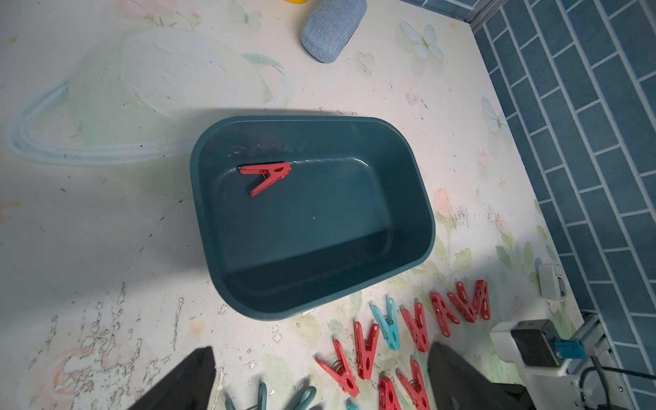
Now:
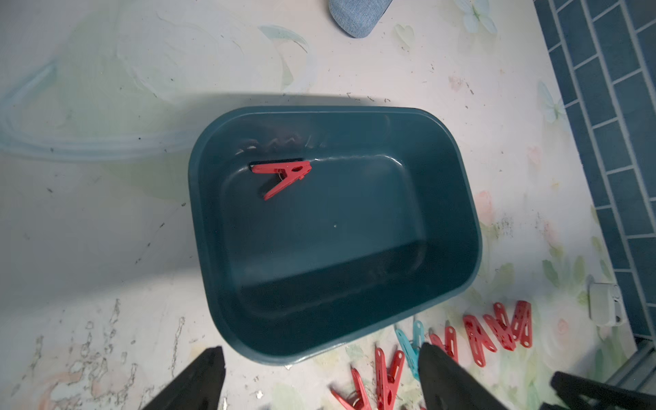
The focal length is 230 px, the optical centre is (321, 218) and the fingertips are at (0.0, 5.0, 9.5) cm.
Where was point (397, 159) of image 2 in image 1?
[364, 160]
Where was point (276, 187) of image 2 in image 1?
[261, 185]
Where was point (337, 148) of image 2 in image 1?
[312, 152]
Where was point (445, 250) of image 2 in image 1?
[407, 234]
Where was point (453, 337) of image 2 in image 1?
[422, 312]
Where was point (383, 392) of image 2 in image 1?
[362, 359]
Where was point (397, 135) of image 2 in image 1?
[362, 140]
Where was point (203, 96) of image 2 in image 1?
[195, 111]
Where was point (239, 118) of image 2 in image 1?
[229, 125]
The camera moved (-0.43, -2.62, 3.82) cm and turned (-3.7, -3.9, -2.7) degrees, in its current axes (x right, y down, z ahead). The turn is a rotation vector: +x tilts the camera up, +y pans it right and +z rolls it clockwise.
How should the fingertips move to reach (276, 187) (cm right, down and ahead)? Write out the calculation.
Match in image 1: (261, 185)
Lens distortion: small
With the camera's turn undone = (261, 185) rotated by (3.7, 3.9, 2.7) degrees = (279, 168)
Disparity in y = 168 - 187 = -19 px
Pixels from centre = 168 - 218 = -50 px
Depth = (focal length × move down - pixels from centre × move ahead) / disparity = (230 × (-2.62) - (-50) × 3.82) / (-19) = (-602.6 - (-191)) / (-19) = -411.6 / (-19) = 21.7 cm
Right of the camera ≈ -4.2 cm
Down from the camera ≈ -2.7 cm
Offset = (right, down, depth) - fingertips = (-4.2, -2.7, 21.7) - (0.0, 5.0, 9.5) = (-4.2, -7.7, 12.2) cm
Is that point where the fingertips would close? no
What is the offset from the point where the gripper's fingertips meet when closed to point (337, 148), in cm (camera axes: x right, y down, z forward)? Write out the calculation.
Match in image 1: (312, 152)
Lens distortion: small
With the camera's turn undone = (312, 152) rotated by (3.7, 3.9, 2.7) degrees = (331, 136)
Disparity in y = 136 - 148 = -12 px
Pixels from centre = 136 - 218 = -82 px
Depth = (focal length × move down - pixels from centre × move ahead) / disparity = (230 × (-2.62) - (-82) × 3.82) / (-12) = (-602.6 - (-313.24)) / (-12) = -289.36 / (-12) = 24.1 cm
Right of the camera ≈ 1.7 cm
Down from the camera ≈ -6.9 cm
Offset = (right, down, depth) - fingertips = (1.7, -6.9, 24.1) - (0.0, 5.0, 9.5) = (1.7, -11.9, 14.6) cm
Is that point where the fingertips would close? no
